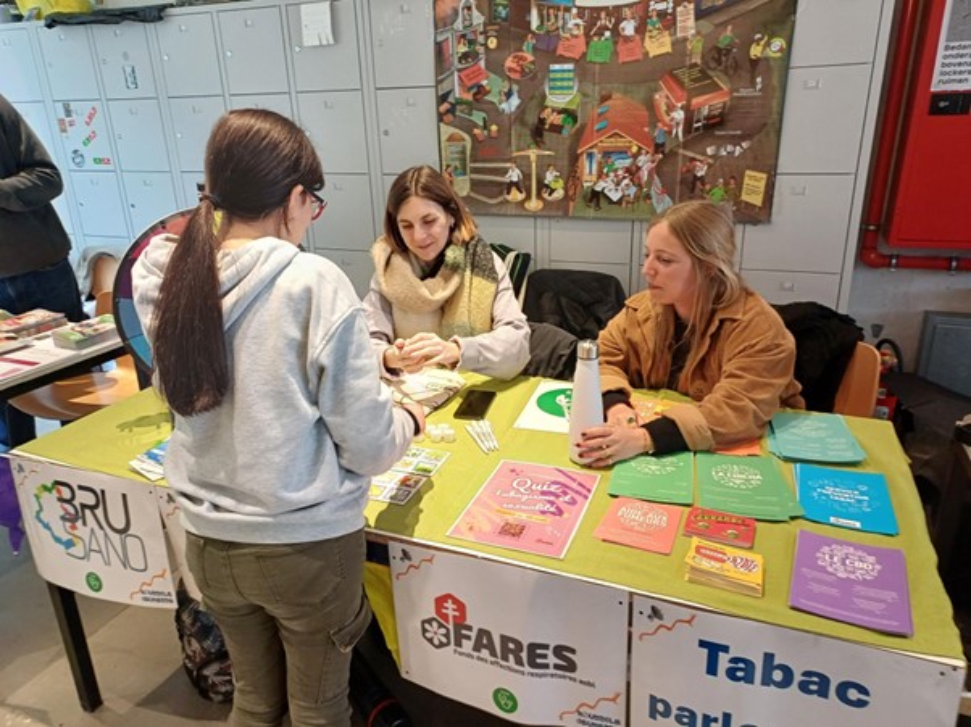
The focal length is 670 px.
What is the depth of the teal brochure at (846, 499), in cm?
119.8
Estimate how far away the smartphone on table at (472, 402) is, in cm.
162.9
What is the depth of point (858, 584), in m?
0.979
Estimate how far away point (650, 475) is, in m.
1.286
